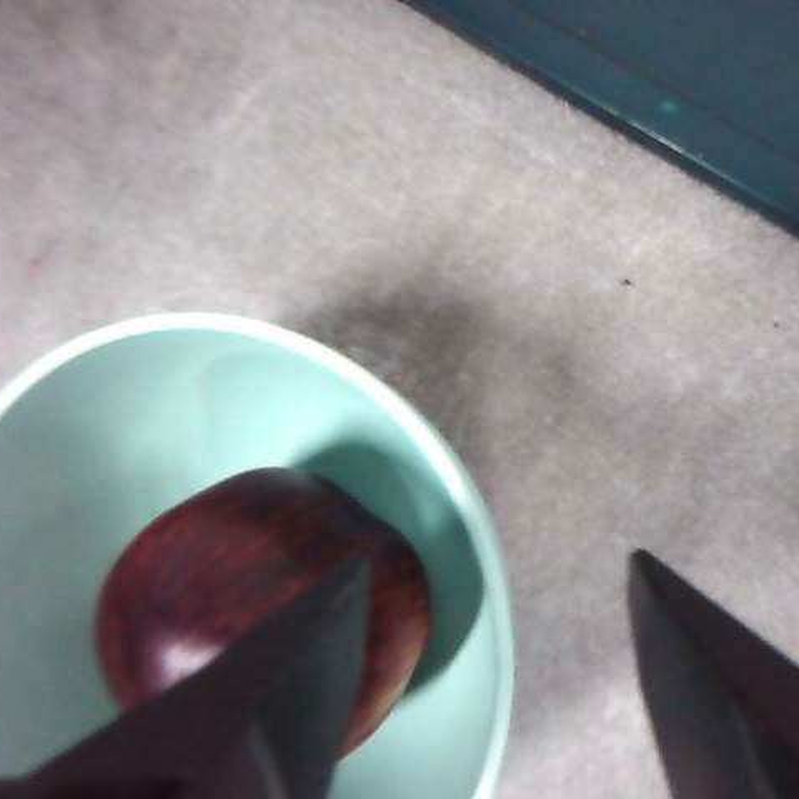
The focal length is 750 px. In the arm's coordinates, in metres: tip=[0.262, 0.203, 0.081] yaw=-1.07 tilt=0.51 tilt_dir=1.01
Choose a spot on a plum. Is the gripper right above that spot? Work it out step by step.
Plum: at (250, 583)
Spot straight below the gripper: (506, 573)
Offset right in the image: about -0.045 m
Offset up in the image: about -0.003 m
Image right, in the arm's axes = (cos(yaw), sin(yaw)) = (cos(-1.07), sin(-1.07)) = (0.480, -0.877)
Image up, in the arm's axes = (-sin(yaw), cos(yaw)) = (0.877, 0.480)
Move = offset right * image right + offset up * image up = -0.045 * (0.480, -0.877) + (-0.003) * (0.877, 0.480) = (-0.024, 0.038) m
New position = tip + move = (0.262, 0.203) + (-0.024, 0.038) = (0.238, 0.241) m
Distance to move = sqrt((-0.024)^2 + 0.038^2) = 0.045 m
Lined up (within 0.02 m)? 0.045 >= 0.02, so no
